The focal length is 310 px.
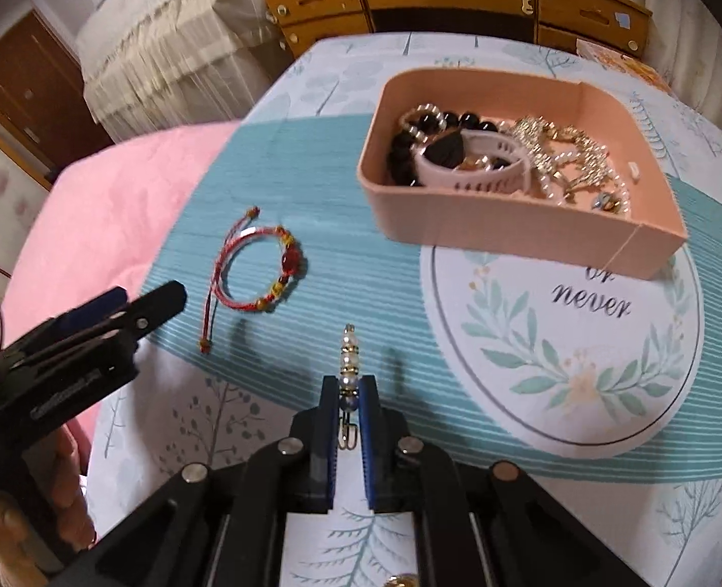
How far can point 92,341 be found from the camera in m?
0.085

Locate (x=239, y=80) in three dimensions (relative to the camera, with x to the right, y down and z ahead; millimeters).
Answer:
(-455, -828, 924)

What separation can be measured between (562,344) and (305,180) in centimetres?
19.7

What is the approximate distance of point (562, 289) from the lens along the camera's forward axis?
142mm

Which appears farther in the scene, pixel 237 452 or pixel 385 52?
pixel 385 52

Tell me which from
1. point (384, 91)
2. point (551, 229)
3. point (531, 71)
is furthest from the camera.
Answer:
point (531, 71)

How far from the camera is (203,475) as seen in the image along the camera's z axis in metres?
0.061

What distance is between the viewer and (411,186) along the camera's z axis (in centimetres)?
17.8

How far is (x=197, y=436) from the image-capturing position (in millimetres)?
157

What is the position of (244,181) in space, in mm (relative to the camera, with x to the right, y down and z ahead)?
(-96, -95, 235)

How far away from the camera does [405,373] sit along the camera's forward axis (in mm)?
147

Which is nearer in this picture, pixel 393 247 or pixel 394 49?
pixel 393 247

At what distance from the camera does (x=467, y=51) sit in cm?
25.4

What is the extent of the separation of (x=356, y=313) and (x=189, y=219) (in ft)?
0.594

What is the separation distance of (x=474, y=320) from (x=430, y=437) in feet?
0.201

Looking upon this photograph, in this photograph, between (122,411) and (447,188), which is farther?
(122,411)

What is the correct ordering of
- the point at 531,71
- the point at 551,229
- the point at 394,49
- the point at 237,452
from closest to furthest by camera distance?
the point at 551,229, the point at 237,452, the point at 531,71, the point at 394,49

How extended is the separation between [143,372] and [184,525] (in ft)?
0.626

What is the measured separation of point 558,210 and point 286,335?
153 mm

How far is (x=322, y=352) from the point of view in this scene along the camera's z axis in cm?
16.1

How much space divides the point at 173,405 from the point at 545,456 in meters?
0.220

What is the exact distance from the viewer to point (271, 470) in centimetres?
6.7

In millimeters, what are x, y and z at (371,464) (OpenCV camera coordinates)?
(3, 46, 75)
